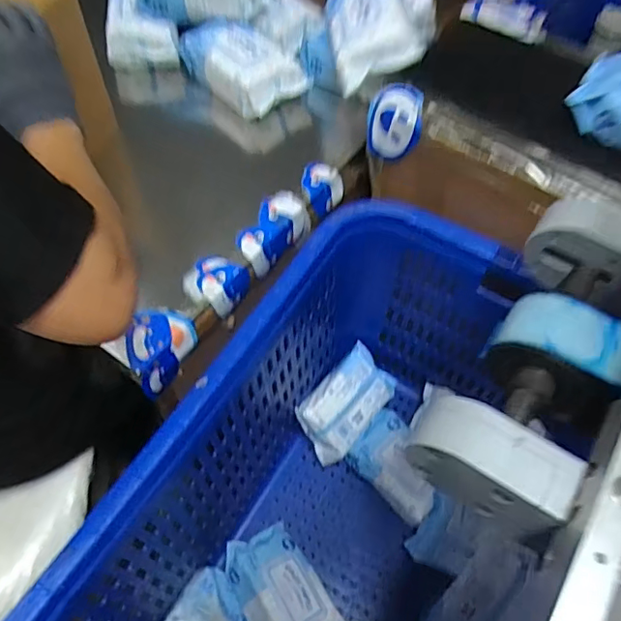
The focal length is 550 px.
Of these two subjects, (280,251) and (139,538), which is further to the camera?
(280,251)

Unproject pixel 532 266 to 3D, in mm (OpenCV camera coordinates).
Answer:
(198, -39, 492)

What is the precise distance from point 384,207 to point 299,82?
0.233m

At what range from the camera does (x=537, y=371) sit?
15.85 inches

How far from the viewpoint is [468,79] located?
79.1 centimetres

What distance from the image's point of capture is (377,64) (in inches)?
26.74

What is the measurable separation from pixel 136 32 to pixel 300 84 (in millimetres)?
239

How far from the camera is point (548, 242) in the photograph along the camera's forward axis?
1.523 feet

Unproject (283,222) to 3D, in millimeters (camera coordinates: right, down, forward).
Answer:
(-33, -108, 679)

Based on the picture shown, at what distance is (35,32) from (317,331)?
480 mm

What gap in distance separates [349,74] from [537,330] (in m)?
0.438

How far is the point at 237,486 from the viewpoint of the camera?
30.39 inches

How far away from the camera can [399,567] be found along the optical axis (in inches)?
31.49

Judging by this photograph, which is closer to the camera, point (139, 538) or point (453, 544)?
point (139, 538)

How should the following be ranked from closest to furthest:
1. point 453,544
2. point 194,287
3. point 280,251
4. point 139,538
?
point 139,538, point 194,287, point 280,251, point 453,544

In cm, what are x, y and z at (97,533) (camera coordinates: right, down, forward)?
(-19.2, 20.1, 49.8)

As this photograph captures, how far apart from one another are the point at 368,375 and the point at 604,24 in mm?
1009

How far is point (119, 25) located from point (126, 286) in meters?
0.545

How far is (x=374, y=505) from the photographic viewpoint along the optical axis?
2.761 ft

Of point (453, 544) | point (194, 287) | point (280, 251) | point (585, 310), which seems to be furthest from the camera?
point (453, 544)

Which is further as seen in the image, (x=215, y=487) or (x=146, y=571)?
(x=215, y=487)

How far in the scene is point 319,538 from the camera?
0.825 m

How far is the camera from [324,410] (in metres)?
0.840
